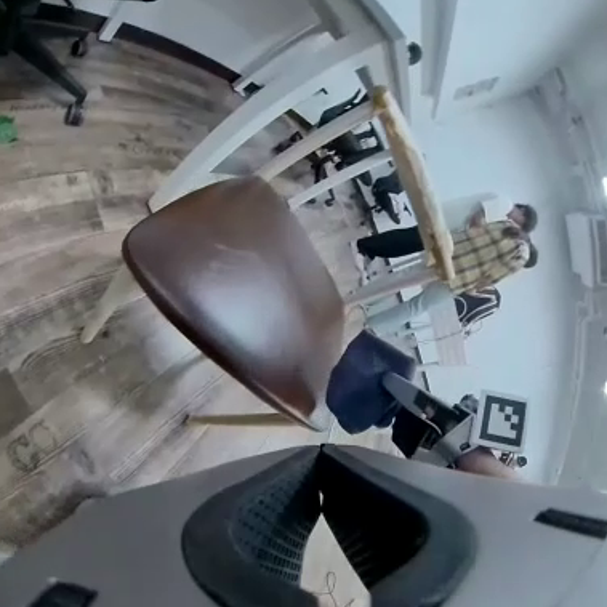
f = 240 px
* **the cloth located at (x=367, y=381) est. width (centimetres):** 11.3
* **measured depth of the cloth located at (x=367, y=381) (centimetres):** 33.4
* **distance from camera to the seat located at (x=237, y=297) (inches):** 11.3
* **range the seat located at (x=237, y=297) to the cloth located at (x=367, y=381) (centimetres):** 20.8
